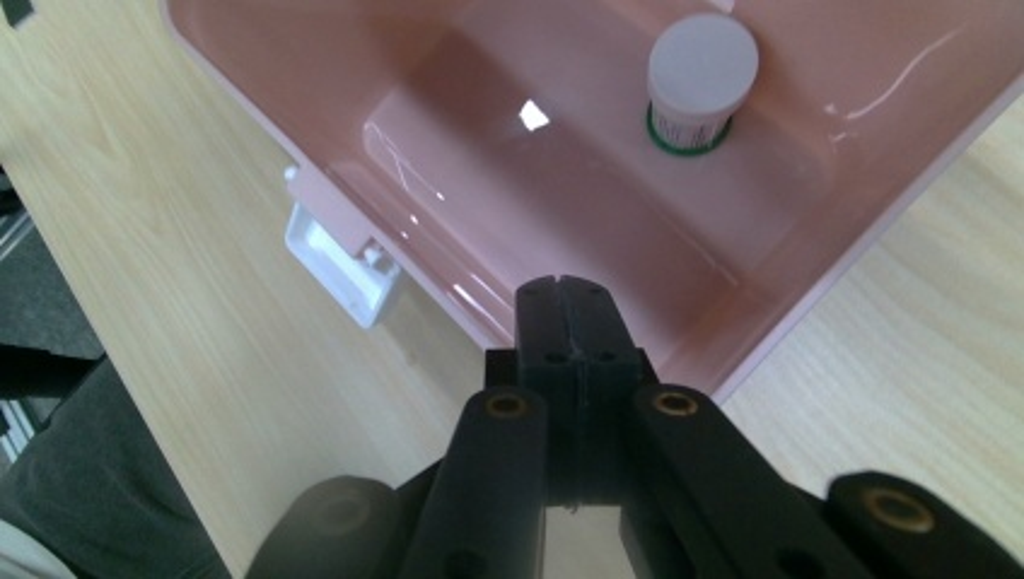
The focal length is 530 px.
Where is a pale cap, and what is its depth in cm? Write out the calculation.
Pixel: (701, 59)
Endpoints: (650, 69), (757, 69)
Apparent size = 757 - 650 = 107 px
Actual size ~ 3.9 cm
Depth = focal length * actual size / apparent size = 530 * 3.9 / 107 = 19.3 cm
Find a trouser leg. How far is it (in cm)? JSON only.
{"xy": [73, 495], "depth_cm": 38.0}
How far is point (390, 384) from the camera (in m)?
0.272
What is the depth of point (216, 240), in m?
0.306
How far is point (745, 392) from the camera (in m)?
0.236
